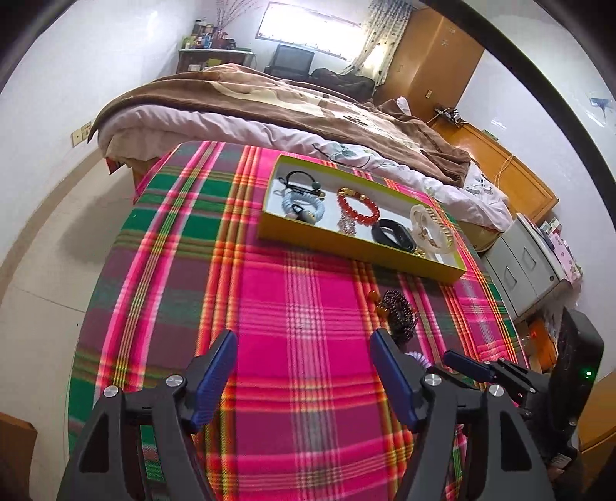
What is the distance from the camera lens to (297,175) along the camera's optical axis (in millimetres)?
323

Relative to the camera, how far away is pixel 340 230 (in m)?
0.284

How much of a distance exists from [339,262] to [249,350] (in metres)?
0.135

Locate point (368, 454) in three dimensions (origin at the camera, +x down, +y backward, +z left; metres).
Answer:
(0.139, -0.134, -0.047)

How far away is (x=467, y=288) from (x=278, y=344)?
30.8 cm

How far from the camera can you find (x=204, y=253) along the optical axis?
0.206m

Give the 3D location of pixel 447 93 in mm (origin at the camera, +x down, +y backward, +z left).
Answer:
(-1679, -1481, -1354)

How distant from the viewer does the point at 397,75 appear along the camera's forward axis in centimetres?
169.6

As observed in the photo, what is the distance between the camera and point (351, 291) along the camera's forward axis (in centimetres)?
23.3

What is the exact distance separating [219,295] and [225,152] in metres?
0.266

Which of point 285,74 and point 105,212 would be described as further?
point 285,74

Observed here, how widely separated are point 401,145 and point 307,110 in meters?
0.496

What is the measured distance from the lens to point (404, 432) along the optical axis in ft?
0.495

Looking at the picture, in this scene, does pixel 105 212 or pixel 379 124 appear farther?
pixel 379 124

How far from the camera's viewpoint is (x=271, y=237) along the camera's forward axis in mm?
240

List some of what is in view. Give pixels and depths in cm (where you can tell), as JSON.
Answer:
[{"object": "red bead bracelet", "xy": [357, 205]}, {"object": "clear-and-gold bangle", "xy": [431, 229]}, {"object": "black band", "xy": [392, 235]}, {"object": "brown blanket", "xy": [289, 112]}, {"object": "yellow-green tray", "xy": [357, 253], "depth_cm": 25.1}, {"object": "dark bead bracelet", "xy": [398, 314]}]

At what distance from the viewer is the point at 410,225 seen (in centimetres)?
35.7

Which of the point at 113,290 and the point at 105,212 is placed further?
the point at 105,212
